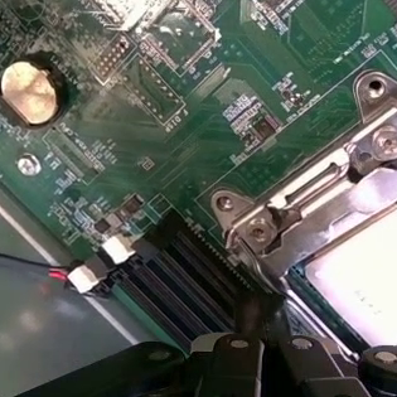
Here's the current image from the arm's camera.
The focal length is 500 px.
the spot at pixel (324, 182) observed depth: 13.6 cm
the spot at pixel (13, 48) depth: 15.7 cm
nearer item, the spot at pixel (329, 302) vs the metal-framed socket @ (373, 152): the metal-framed socket @ (373, 152)
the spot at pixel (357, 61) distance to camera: 12.5 cm
